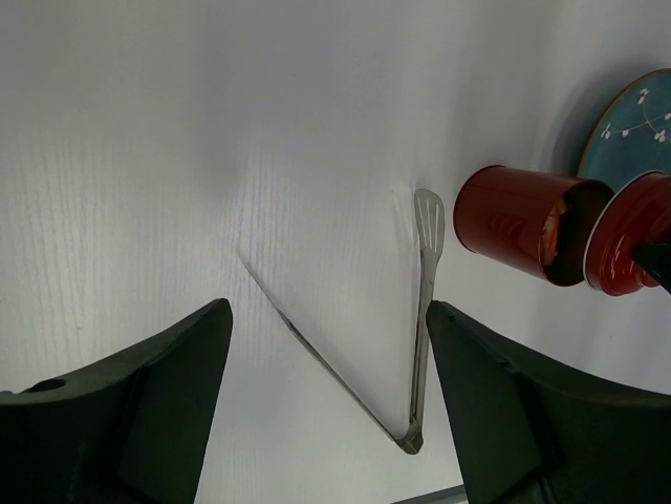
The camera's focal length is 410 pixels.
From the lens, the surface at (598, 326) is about 0.514 m away.
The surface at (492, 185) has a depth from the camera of 0.350 m.
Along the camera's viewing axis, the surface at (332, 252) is 0.343 m out.
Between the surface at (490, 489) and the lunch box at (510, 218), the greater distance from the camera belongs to the lunch box at (510, 218).
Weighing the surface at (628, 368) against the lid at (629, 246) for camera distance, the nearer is the lid at (629, 246).
